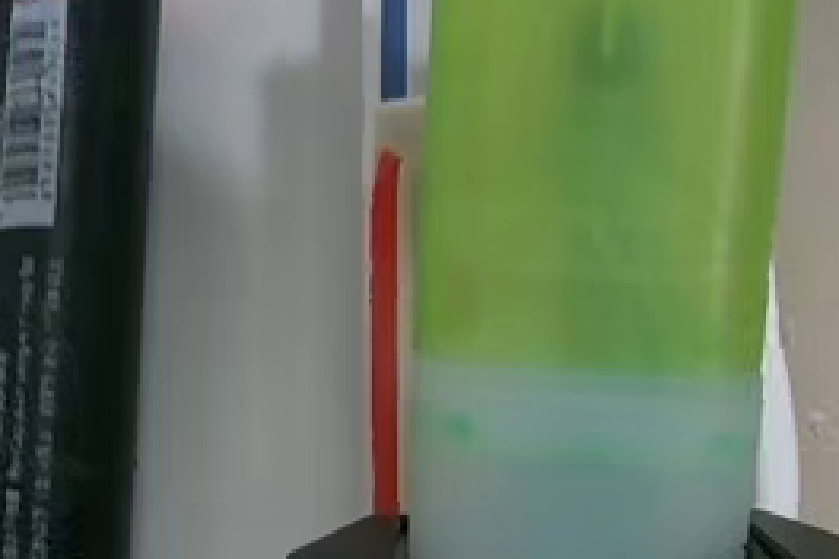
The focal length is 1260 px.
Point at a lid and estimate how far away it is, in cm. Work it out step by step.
Location: (611, 4)
Edge pixels: (426, 103), (784, 129)
Span in pixels = sqrt((784 - 426)**2 + (129 - 103)**2) = 359 px
True span ~ 2.7 cm
Depth = focal length * true span / span in pixels = 1260 * 2.7 / 359 = 9.5 cm
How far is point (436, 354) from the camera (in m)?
0.096
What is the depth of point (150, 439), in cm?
14.0
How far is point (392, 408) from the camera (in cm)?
12.0
